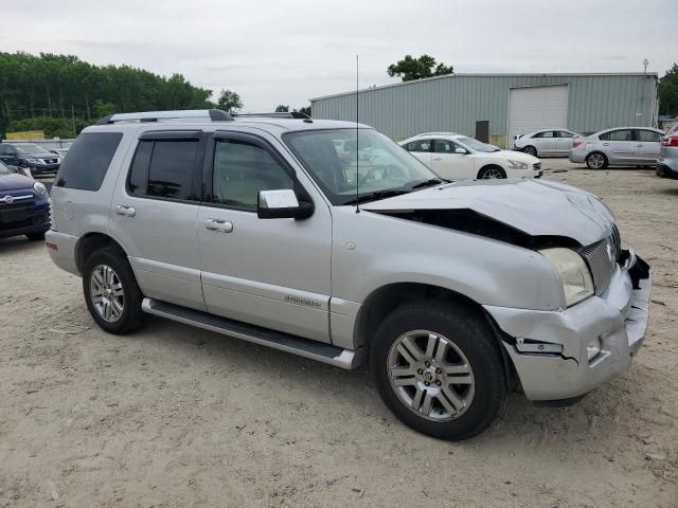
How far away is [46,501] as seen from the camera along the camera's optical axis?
2816mm

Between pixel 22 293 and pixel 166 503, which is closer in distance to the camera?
pixel 166 503

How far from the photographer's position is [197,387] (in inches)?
157

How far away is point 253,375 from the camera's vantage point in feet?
13.6

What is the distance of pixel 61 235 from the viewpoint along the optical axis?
5.19m

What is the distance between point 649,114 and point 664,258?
1106 inches

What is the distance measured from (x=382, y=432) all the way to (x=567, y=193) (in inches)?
77.8

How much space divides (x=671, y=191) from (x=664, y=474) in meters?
12.8

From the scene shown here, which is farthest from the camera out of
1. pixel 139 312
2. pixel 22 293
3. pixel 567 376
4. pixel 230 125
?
pixel 22 293

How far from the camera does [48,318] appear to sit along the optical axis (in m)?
5.56

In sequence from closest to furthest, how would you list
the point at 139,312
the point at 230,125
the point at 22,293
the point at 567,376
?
the point at 567,376
the point at 230,125
the point at 139,312
the point at 22,293

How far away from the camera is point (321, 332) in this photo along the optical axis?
357 centimetres

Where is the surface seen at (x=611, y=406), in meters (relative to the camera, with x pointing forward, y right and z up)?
(3.49, 1.70, -0.95)

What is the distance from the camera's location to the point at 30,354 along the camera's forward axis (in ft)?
15.4

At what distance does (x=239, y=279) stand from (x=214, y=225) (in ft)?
1.40

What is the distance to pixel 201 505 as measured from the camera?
275 cm

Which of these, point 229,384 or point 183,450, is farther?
point 229,384

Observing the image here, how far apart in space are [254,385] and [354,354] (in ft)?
3.02

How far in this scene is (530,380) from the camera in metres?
2.83

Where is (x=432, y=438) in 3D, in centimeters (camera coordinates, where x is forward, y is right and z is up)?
(323, 54, -106)

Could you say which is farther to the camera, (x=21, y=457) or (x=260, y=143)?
(x=260, y=143)

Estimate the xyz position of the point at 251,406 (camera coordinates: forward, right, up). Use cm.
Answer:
(368, -57, -101)

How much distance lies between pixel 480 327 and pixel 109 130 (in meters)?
3.70
